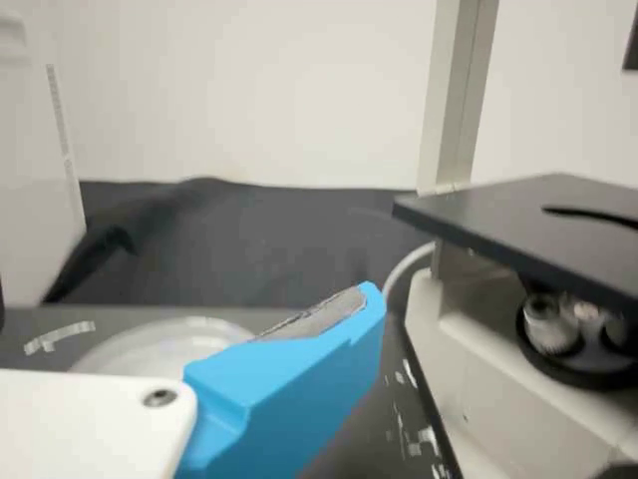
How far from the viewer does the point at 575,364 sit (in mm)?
255

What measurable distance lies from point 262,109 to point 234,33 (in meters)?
0.17

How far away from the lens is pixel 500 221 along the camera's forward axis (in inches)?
10.50

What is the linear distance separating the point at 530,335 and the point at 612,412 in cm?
5.7

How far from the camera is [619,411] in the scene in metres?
0.24

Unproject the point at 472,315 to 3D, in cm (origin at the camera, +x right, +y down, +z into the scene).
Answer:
(12.1, 6.1, 34.6)

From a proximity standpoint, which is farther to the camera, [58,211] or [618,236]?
[58,211]

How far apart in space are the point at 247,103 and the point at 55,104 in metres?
0.49

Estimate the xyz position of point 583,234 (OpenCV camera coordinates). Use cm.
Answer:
(14.8, -0.3, 24.6)

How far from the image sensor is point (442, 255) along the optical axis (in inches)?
13.21

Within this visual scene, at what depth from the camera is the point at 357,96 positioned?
0.99 meters

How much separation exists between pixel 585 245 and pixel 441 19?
20.7 centimetres

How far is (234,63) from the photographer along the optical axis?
99.2 centimetres

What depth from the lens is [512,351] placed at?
303 mm

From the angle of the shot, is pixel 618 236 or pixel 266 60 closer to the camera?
pixel 618 236

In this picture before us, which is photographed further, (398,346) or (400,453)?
(398,346)

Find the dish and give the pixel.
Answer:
[150,345]

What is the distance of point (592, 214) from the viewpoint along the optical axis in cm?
29.7
